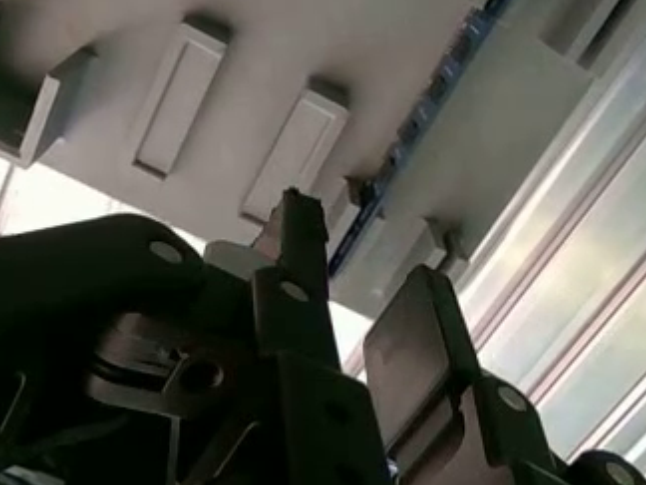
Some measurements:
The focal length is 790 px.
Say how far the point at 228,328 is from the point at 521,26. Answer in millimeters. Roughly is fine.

203 millimeters

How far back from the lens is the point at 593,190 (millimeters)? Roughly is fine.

313 millimeters

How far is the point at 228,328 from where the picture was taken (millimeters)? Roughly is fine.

115 millimeters

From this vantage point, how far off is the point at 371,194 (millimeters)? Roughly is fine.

293 millimeters

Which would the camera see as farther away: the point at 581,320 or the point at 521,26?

the point at 581,320

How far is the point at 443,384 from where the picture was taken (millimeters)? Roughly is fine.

131 millimeters

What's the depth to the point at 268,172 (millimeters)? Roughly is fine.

293 millimeters

